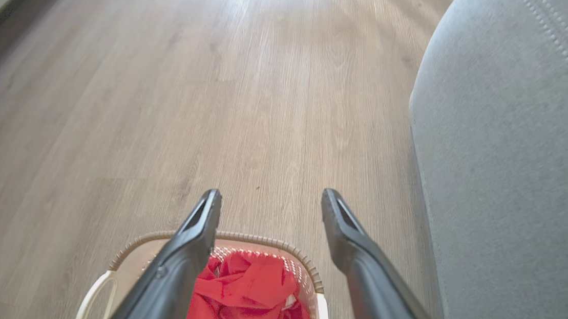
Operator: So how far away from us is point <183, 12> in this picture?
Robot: 37.7 inches.
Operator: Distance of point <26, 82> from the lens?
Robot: 36.0 inches.
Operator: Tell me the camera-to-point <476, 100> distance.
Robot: 9.7 inches.
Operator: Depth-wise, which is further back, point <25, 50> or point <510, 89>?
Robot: Point <25, 50>.
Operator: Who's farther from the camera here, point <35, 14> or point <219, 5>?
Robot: Point <35, 14>.
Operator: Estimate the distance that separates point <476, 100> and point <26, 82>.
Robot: 55.4 inches.
